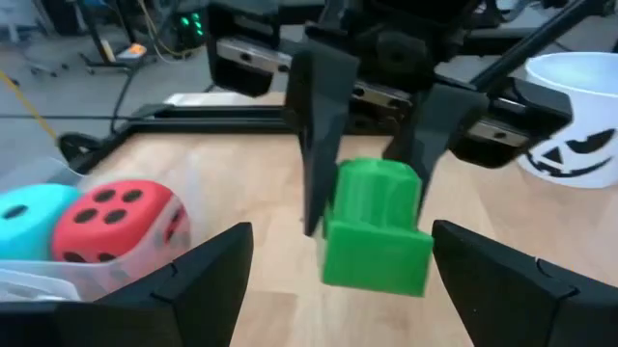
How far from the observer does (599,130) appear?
12.29 inches

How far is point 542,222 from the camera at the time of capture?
318 mm

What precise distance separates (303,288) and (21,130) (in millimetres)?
3422

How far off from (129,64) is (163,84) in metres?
0.65

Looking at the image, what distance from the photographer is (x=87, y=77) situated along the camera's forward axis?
11.974 ft

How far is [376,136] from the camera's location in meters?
0.48

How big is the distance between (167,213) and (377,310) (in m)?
0.19

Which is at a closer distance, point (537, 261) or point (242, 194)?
point (537, 261)

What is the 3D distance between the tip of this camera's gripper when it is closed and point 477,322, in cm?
4.8

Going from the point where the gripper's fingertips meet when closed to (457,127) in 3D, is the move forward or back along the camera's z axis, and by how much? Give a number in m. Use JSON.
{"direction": "forward", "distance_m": 0.034}

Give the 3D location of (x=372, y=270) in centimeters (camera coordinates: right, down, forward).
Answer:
(2.0, 3.1, 10.5)

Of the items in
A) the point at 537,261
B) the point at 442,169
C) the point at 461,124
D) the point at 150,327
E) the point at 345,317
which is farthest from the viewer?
the point at 442,169

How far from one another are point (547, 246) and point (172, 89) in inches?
134.79

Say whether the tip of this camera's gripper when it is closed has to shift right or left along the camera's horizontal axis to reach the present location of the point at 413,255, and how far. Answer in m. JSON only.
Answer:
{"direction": "right", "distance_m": 0.024}

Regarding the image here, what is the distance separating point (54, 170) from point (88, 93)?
3.63 meters

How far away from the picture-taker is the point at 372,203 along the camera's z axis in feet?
0.35

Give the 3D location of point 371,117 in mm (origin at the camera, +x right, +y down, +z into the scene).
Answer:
(35, -36, 185)

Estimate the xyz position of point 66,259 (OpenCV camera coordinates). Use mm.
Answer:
(-186, 63, 235)

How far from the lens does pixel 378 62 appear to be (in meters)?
0.16

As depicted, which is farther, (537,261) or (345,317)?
(345,317)

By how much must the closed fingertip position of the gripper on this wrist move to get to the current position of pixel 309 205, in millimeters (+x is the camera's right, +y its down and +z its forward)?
(-11, -8, 14)

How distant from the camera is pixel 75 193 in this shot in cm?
27.7

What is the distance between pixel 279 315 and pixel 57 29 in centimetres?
534.6

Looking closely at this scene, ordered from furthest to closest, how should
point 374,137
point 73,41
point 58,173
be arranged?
1. point 73,41
2. point 374,137
3. point 58,173

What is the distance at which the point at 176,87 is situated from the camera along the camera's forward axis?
10.460 feet

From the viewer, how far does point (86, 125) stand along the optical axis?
103.43 inches

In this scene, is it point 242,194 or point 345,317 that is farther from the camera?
point 242,194
